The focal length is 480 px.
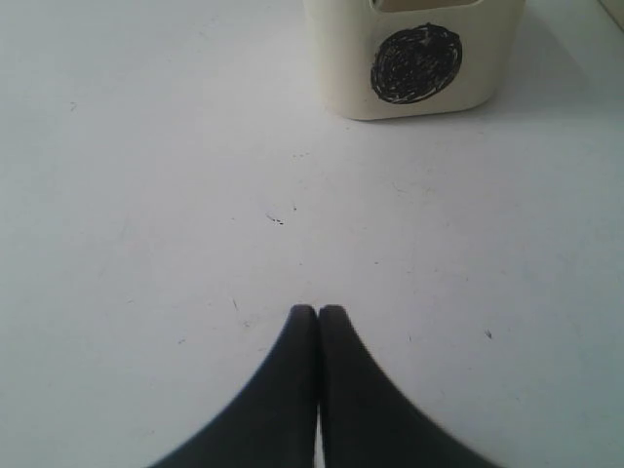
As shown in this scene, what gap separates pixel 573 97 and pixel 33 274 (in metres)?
0.430

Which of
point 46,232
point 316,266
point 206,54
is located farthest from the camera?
point 206,54

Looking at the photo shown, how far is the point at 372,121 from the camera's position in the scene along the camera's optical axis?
400 millimetres

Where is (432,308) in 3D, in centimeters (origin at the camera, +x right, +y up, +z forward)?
(6.7, -5.3, 26.3)

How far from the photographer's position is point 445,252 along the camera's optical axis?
0.958 ft

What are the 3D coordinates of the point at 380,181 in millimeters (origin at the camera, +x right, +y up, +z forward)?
(50, 22, 344)

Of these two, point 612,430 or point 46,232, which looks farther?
point 46,232

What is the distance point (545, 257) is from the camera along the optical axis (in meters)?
0.284

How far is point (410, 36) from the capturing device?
33.4 centimetres

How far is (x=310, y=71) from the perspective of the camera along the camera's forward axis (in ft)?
1.532

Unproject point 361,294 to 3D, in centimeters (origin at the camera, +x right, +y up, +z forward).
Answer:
(2.9, -4.7, 27.3)

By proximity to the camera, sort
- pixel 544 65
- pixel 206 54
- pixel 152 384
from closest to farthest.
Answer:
pixel 152 384
pixel 544 65
pixel 206 54

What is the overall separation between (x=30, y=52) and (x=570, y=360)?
595 mm

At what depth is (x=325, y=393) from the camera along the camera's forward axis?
8.7 cm

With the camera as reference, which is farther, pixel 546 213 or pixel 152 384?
pixel 546 213

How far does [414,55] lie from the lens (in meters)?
0.345

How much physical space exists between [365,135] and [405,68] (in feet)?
0.196

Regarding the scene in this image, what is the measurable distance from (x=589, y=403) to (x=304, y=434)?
208 millimetres

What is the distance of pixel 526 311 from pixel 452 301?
3.8cm

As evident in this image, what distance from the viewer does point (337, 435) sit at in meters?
0.067

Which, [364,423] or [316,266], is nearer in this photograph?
[364,423]

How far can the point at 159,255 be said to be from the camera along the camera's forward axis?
30.5cm

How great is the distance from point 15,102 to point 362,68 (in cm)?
33.4
